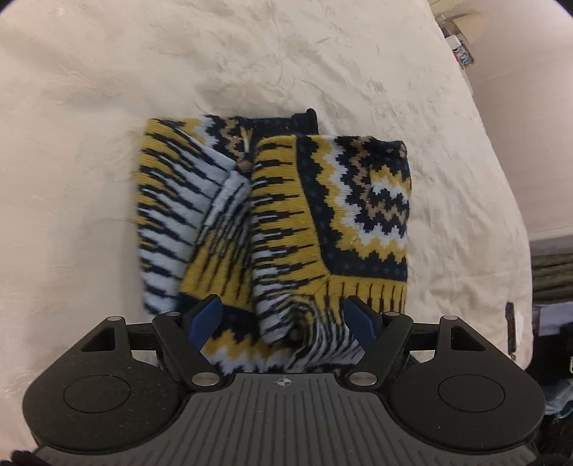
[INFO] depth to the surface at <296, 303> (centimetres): 16.9
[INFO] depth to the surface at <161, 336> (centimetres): 7.8
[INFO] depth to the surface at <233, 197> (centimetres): 17.7
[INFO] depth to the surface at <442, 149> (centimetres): 45.2
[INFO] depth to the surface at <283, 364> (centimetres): 17.5
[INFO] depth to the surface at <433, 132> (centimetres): 43.6
